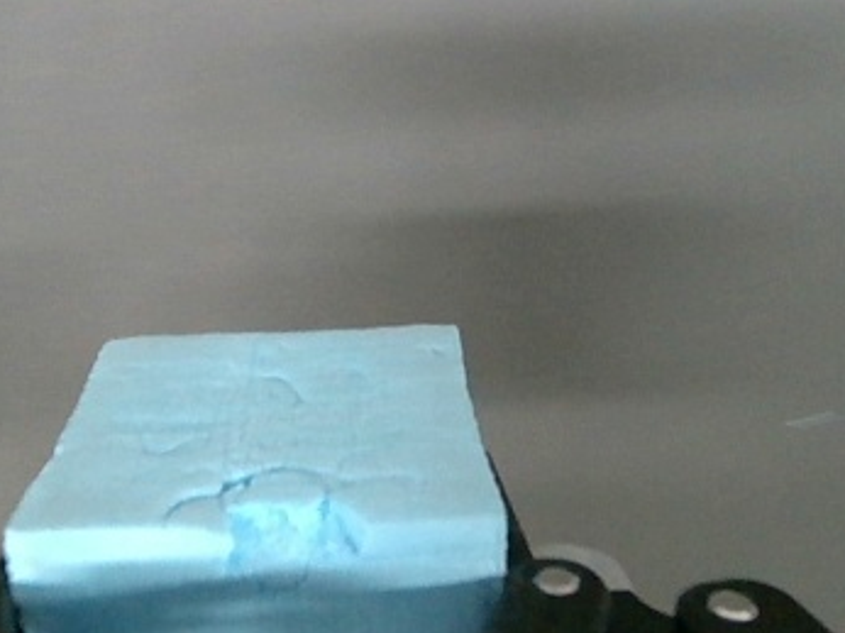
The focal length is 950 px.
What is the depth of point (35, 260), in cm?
32.5
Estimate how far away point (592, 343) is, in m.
0.335
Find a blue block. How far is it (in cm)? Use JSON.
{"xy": [257, 534], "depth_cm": 11.4}
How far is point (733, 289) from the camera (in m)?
0.330
